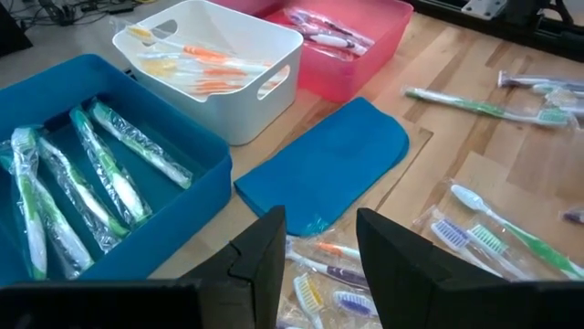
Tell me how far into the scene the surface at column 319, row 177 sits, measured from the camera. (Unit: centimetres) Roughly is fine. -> 31 cm
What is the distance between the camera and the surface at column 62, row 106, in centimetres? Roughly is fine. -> 35 cm
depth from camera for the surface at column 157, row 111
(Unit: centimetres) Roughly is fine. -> 31 cm
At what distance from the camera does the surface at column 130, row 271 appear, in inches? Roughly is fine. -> 9 in
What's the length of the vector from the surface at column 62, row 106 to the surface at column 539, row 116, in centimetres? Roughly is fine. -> 57 cm
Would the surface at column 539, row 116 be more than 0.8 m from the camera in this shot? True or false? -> False
